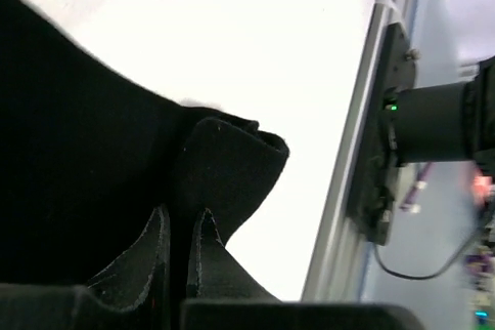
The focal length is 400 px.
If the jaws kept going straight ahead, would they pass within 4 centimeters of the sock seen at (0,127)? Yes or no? No
